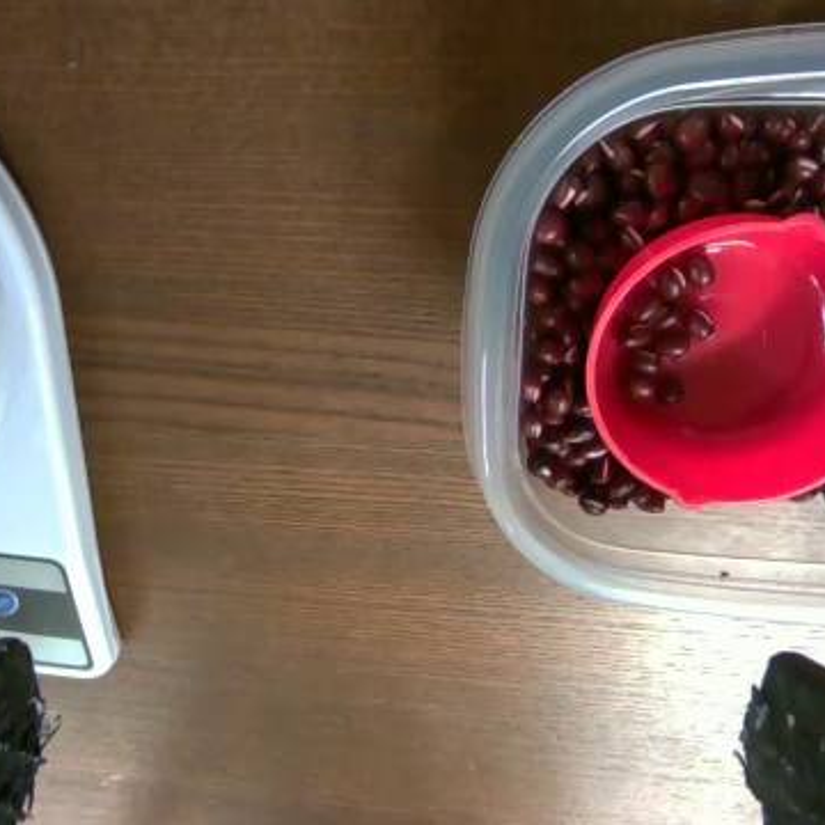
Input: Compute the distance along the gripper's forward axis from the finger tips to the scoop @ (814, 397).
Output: 0.074 m.
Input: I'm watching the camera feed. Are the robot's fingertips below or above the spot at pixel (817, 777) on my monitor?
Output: Above.
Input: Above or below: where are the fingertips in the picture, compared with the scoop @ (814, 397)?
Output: Below.
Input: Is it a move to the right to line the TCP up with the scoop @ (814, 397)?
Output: Yes.
